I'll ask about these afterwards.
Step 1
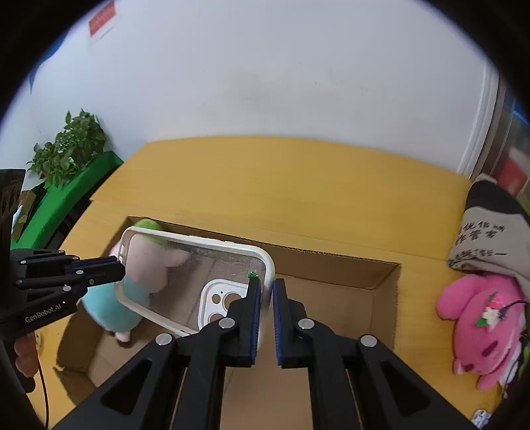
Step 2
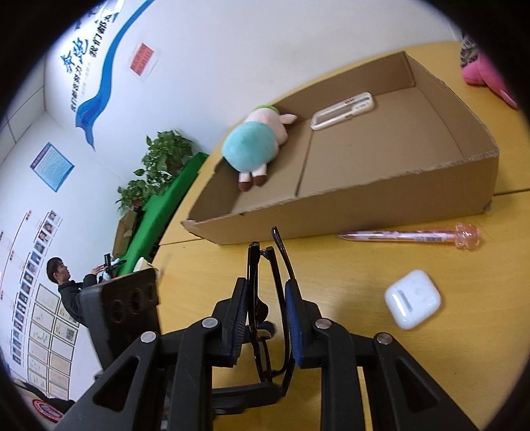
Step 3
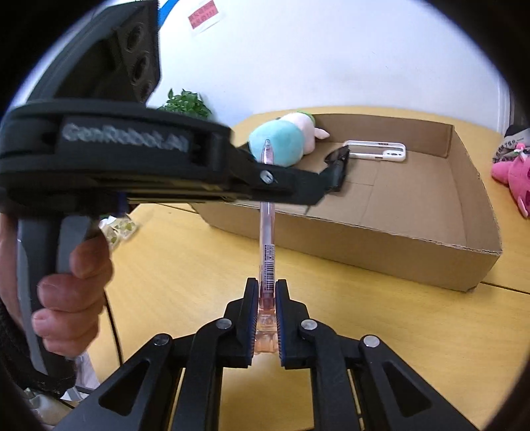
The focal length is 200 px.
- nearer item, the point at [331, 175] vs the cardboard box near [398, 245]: The cardboard box near [398, 245]
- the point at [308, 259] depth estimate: 0.26 meters
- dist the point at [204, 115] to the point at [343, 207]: 1.22 meters
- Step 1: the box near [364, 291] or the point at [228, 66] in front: The box near [364, 291]
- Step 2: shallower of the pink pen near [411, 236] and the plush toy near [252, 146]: The pink pen
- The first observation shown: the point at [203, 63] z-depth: 0.47 meters
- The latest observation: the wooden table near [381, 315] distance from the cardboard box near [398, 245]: 0.08 meters
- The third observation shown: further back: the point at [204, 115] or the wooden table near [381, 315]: The point at [204, 115]
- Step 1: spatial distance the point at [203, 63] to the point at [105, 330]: 0.75 meters
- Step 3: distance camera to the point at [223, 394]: 0.16 meters
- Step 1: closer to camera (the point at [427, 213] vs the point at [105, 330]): The point at [105, 330]
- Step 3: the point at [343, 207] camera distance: 0.30 meters
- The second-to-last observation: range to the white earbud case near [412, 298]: 0.12 meters
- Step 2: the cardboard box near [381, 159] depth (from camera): 0.23 meters
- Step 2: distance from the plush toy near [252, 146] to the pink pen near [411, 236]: 0.30 meters
